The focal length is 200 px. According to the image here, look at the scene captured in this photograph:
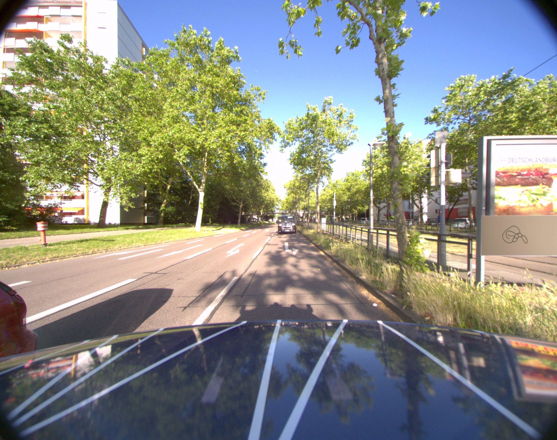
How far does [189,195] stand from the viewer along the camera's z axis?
39.7m

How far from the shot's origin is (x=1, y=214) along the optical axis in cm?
1321

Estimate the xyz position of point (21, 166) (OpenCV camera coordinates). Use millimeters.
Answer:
(-19368, -4151, 14689)

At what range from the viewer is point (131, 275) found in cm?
658

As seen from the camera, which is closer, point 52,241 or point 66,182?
point 52,241

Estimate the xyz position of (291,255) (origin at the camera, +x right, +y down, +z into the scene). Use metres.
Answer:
(0.58, 1.57, 9.27)

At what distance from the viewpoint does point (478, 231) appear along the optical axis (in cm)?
332

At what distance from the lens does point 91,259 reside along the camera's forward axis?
931cm

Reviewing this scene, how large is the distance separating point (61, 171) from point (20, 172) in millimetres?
2631

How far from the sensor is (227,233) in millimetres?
25678

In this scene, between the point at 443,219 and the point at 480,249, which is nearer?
the point at 480,249

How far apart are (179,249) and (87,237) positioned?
828 centimetres

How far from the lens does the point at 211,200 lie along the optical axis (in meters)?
45.4

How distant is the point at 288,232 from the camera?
24.0 meters

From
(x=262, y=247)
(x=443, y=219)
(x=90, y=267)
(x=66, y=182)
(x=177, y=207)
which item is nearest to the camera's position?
(x=443, y=219)

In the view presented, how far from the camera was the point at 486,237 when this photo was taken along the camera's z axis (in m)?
3.17

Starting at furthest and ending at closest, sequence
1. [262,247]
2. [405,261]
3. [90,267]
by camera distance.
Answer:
[262,247] → [90,267] → [405,261]

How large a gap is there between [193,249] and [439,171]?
12.3 metres

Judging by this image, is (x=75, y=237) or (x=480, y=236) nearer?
(x=480, y=236)

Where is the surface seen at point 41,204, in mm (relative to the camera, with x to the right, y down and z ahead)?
(-17983, -1351, 14757)

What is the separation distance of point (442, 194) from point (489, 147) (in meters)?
2.59

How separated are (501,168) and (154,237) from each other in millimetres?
19192

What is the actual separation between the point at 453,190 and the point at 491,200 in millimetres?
2806
